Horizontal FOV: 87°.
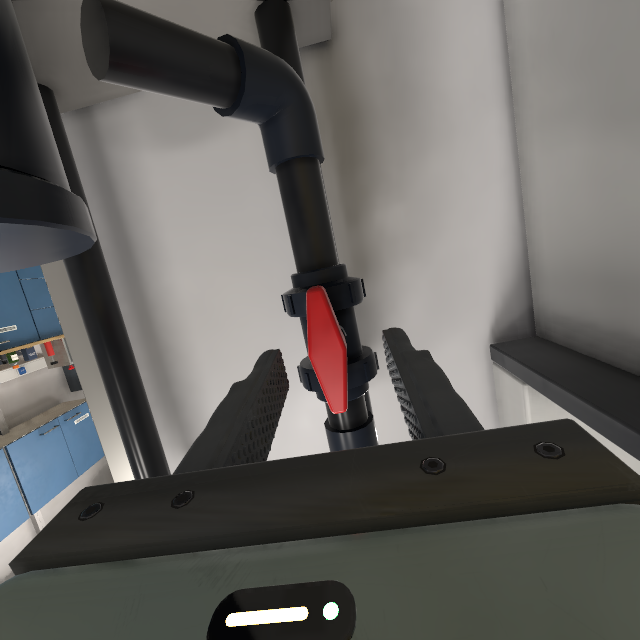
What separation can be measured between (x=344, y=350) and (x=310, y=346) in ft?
0.07

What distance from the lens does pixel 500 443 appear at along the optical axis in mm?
65

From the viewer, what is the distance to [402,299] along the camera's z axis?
0.38m

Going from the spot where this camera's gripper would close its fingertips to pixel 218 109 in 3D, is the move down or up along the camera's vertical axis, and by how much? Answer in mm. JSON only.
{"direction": "up", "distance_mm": 152}

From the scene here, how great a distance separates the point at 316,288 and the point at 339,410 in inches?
3.00

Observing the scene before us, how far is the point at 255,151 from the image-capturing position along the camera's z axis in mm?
360

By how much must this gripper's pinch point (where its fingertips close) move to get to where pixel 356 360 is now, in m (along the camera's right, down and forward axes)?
(0.018, 0.007, 0.055)

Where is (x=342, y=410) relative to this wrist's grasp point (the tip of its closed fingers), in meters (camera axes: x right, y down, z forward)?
(0.006, 0.034, 0.021)

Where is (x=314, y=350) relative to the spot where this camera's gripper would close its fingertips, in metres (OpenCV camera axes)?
(-0.011, -0.003, 0.015)

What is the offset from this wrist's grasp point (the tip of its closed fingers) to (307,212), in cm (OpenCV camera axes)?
(-1.6, -9.5, 4.3)

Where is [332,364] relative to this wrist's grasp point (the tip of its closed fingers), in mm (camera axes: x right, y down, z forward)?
(0, 5, 16)

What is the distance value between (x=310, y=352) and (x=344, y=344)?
21 millimetres

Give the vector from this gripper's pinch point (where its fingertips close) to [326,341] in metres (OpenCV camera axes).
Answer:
(-0.004, -0.009, 0.014)

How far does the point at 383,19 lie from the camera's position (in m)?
0.33

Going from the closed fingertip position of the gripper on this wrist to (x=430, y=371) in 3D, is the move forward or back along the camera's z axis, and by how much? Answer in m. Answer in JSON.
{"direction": "back", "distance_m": 0.064}

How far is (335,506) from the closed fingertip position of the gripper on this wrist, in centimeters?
12.6

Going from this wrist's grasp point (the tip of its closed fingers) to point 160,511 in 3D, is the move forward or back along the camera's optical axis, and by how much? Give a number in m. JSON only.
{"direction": "back", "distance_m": 0.118}

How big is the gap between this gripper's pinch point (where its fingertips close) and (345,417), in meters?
0.09

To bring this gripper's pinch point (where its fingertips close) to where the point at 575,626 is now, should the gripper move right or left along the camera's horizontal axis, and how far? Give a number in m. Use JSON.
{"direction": "right", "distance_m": 0.019}

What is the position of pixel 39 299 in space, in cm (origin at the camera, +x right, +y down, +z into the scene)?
(-190.7, -13.9, 227.0)
